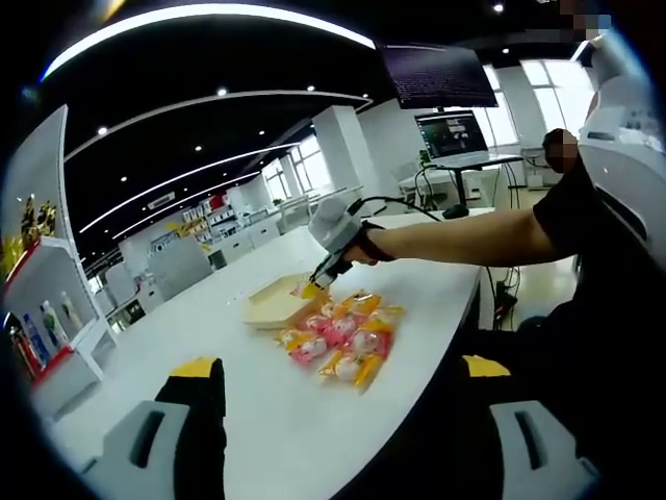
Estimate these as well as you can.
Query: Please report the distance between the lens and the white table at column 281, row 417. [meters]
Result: 0.21
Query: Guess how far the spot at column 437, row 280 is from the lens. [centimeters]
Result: 38
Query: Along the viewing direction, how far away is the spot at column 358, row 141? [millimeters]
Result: 4088
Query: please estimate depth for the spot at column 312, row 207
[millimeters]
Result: 3047
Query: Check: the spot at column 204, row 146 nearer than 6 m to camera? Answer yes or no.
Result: Yes.
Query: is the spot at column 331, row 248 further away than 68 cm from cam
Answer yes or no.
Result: No.
